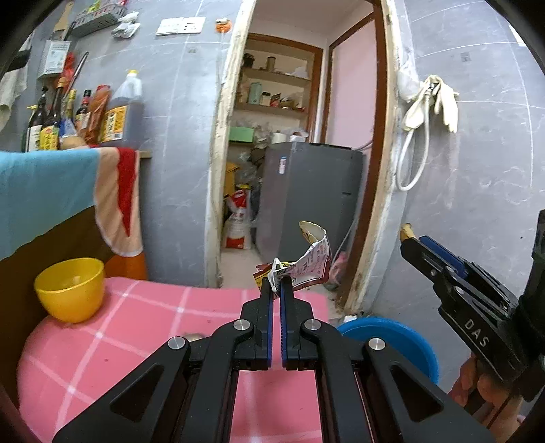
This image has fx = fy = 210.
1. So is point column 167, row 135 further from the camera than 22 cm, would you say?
Yes
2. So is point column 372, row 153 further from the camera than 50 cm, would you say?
Yes
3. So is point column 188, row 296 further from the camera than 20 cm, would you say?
Yes
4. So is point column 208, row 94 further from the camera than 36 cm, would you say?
Yes
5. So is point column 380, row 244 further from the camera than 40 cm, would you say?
Yes
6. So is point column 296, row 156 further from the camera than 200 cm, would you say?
No
